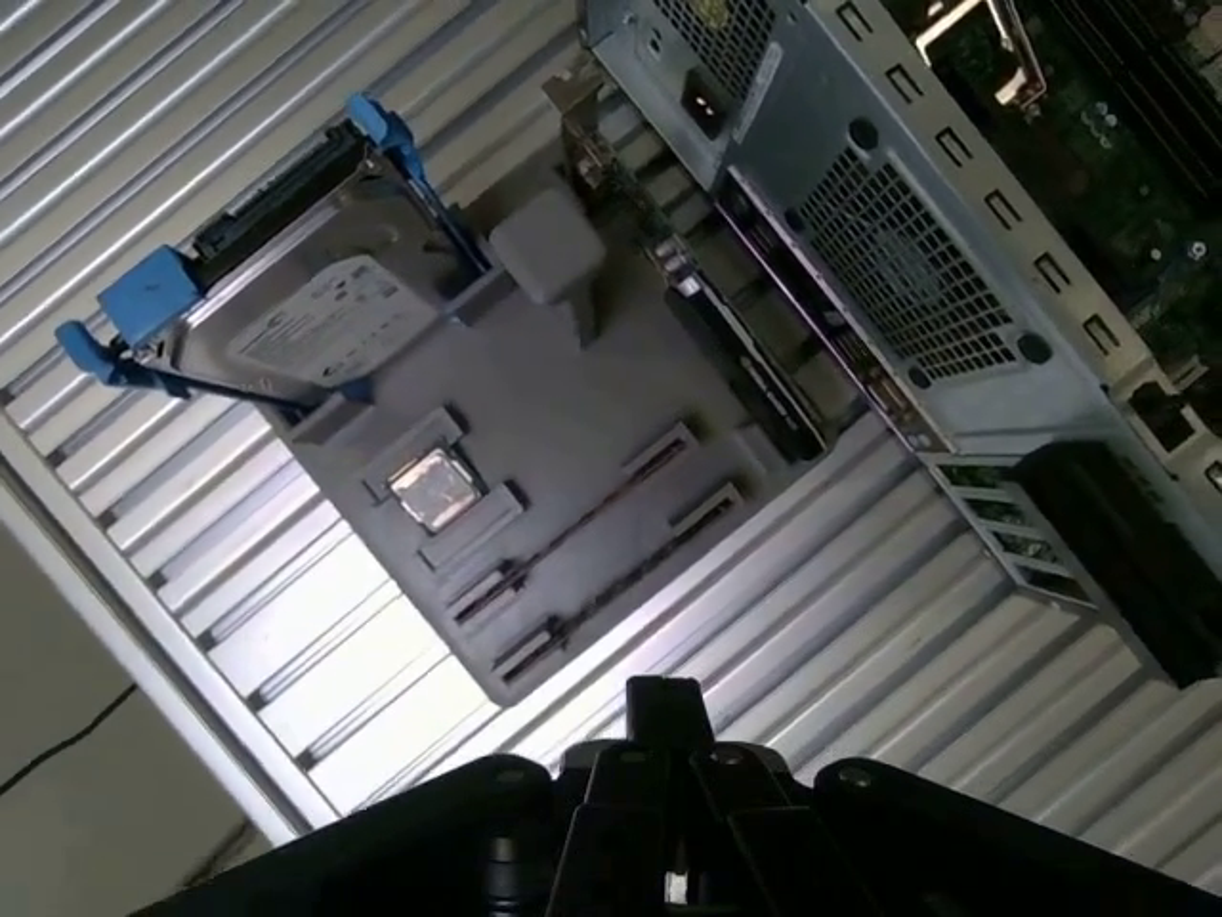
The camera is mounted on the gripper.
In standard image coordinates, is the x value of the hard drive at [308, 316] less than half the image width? yes
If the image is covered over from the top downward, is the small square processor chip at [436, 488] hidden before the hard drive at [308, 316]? no
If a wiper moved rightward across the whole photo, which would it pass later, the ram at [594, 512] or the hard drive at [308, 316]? the ram
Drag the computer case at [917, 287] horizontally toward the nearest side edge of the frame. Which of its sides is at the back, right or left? left
